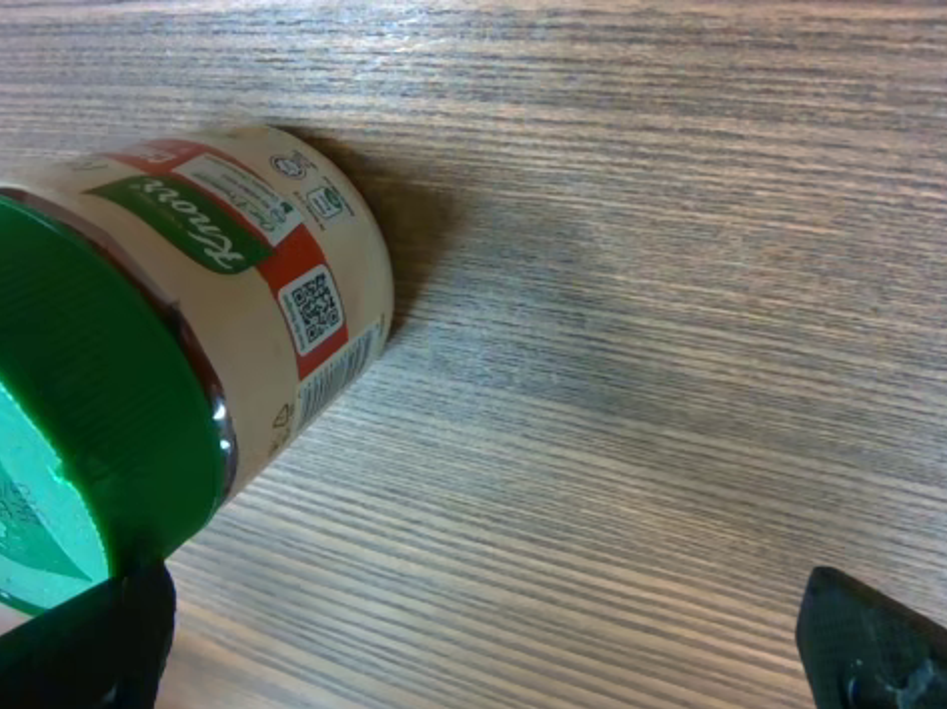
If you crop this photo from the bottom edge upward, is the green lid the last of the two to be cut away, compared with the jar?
no
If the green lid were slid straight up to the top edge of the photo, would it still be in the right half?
no
